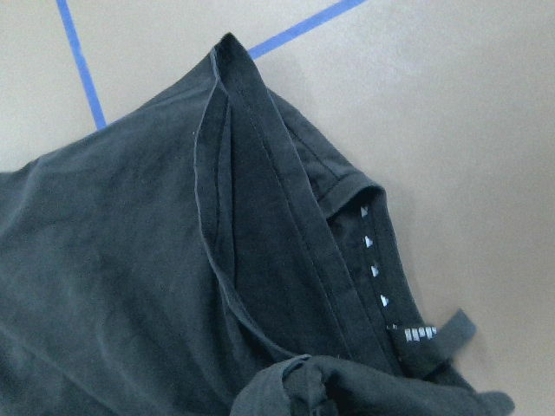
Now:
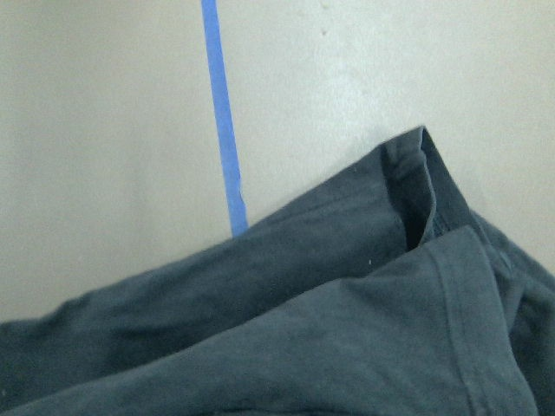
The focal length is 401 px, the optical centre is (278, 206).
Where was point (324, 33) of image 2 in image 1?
out of view
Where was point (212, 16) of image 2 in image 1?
out of view
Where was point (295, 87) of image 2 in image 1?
out of view
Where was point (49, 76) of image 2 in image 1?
out of view
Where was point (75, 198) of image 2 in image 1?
out of view
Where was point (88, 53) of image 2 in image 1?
out of view
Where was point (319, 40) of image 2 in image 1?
out of view
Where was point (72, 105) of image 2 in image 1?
out of view
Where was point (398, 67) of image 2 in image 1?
out of view
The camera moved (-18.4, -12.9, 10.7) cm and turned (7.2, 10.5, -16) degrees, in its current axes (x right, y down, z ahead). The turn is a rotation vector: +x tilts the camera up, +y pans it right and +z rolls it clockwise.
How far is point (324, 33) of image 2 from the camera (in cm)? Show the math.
Same point in image 1: out of view, so can't triangulate
Depth ≈ 27.1 cm
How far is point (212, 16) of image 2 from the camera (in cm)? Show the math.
Same point in image 1: out of view, so can't triangulate
Depth ≈ 27.4 cm
